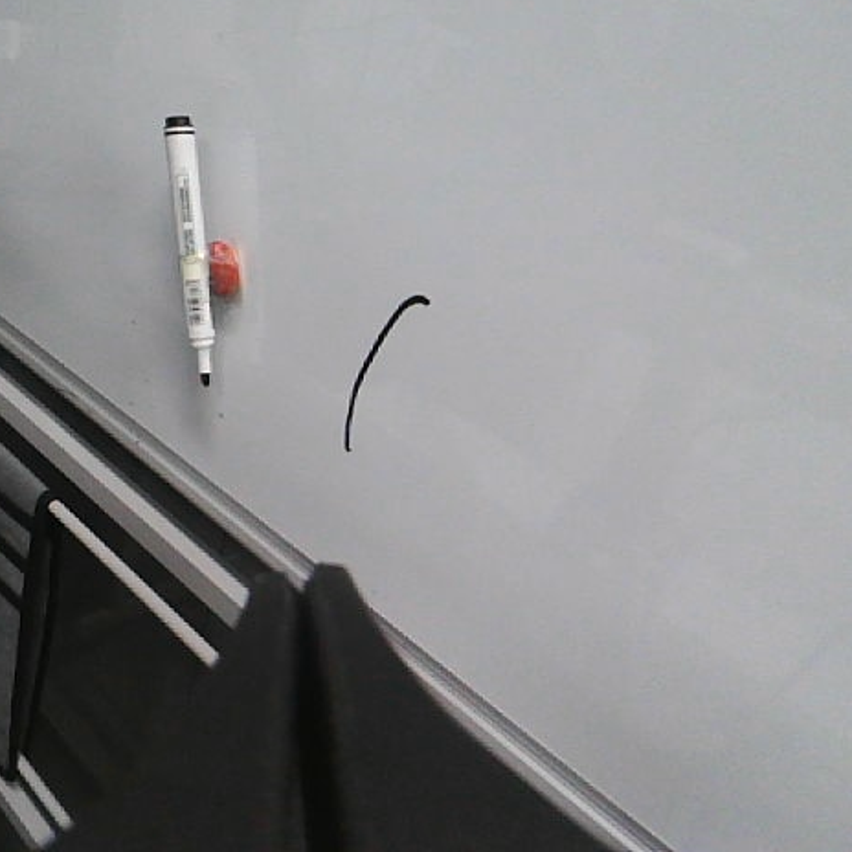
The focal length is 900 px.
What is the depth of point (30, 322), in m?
0.617
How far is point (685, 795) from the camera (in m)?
0.336
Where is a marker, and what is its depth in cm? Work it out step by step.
Location: (179, 127)
Endpoints: (177, 115), (208, 384)
Apparent size = √((208 - 177)² + (384 - 115)²) = 271 px
Physical size ≈ 13.4 cm
Depth = focal length × physical size / apparent size = 900 × 13.4 / 271 = 44.5 cm
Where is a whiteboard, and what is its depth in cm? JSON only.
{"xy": [606, 493], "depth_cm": 33.7}
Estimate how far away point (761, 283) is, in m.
0.290
